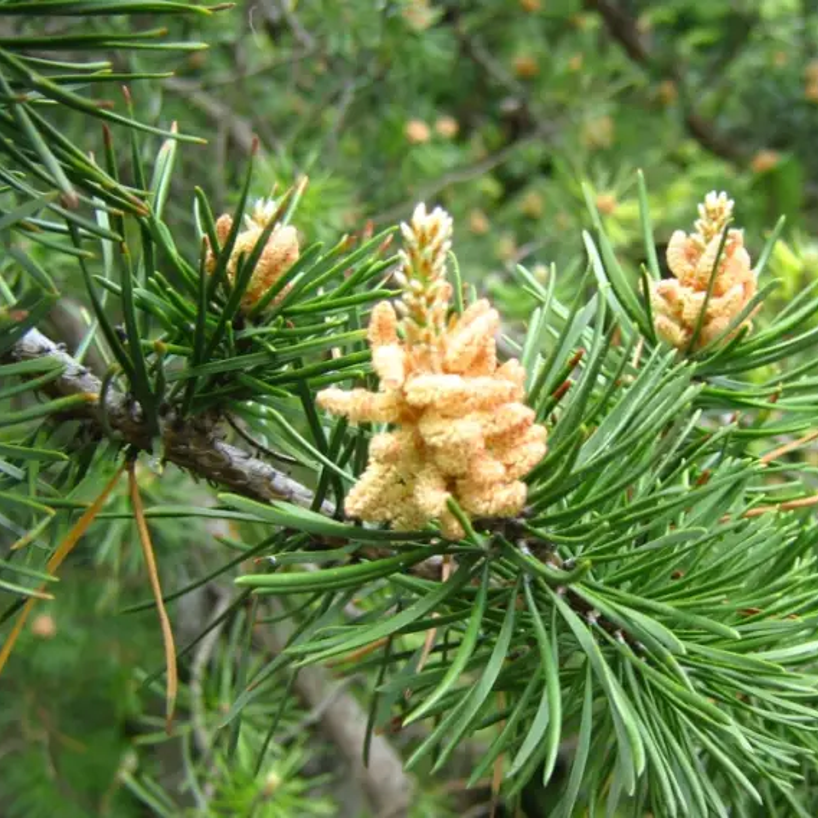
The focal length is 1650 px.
For this image, is the male pine cone seen at (438, 403) less than 400 mm away from the camera? Write 1 for yes and 0 for no.
Answer:
1
What distance is there between the male pine cone seen at (438, 403) and the pine needle seen at (159, 596)? Answer in a sentence.
Answer:
In the real scene, the male pine cone seen at (438, 403) and the pine needle seen at (159, 596) are separated by 63 mm, point to point.
From this vantage point, how far off is the pine needle seen at (159, 596)? Answer in a sentence.
Answer:
The z-distance from the camera to the pine needle seen at (159, 596) is 261 mm.
How much distance separates the camera from the pine tree branch seen at (130, 421)? Answer in a sentence.
Answer:
The distance from the camera to the pine tree branch seen at (130, 421) is 259 mm.
Estimate the distance that separates the pine tree branch seen at (130, 421) and point (540, 601). Answer in a sentence.
Answer:
Point (540, 601) lies at a distance from the pine tree branch seen at (130, 421) of about 71 mm.
Report the depth difference of point (666, 310) with respect to point (451, 427). Answer in a sentence.
Answer:
In this image, point (666, 310) is behind point (451, 427) by roughly 59 mm.
